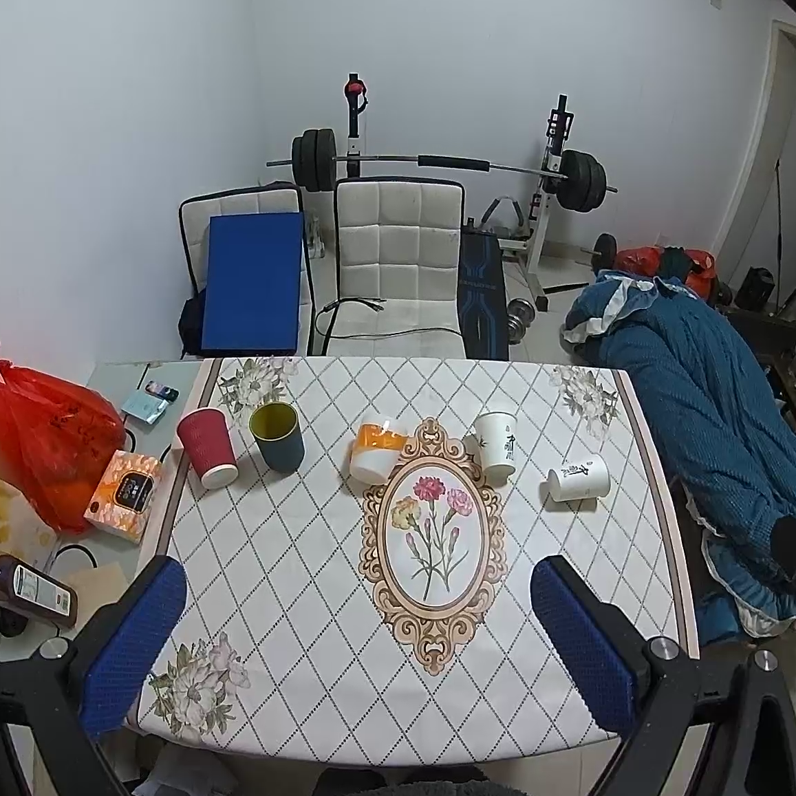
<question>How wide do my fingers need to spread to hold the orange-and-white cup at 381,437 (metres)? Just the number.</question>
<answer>0.07</answer>
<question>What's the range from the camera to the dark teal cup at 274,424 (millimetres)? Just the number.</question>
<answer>639</answer>
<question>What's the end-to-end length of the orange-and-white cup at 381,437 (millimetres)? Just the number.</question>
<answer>107</answer>
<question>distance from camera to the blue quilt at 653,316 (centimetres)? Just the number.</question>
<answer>144</answer>
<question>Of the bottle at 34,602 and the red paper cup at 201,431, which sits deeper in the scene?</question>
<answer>red paper cup</answer>
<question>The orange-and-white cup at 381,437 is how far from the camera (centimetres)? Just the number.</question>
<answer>63</answer>
